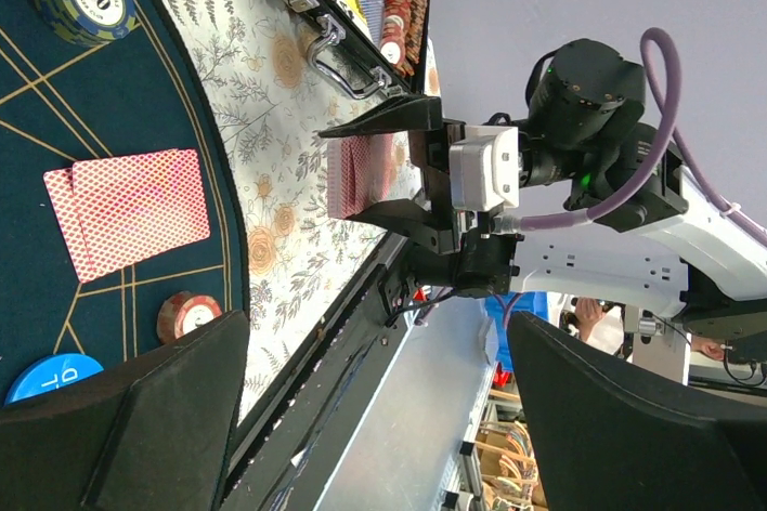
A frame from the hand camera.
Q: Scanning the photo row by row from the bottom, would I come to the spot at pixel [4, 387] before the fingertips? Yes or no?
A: Yes.
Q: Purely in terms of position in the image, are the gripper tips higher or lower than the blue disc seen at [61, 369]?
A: The gripper tips are higher in the image.
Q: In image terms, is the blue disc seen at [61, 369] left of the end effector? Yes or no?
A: Yes
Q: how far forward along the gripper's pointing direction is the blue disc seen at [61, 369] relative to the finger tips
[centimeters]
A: 3.0 centimeters ahead.
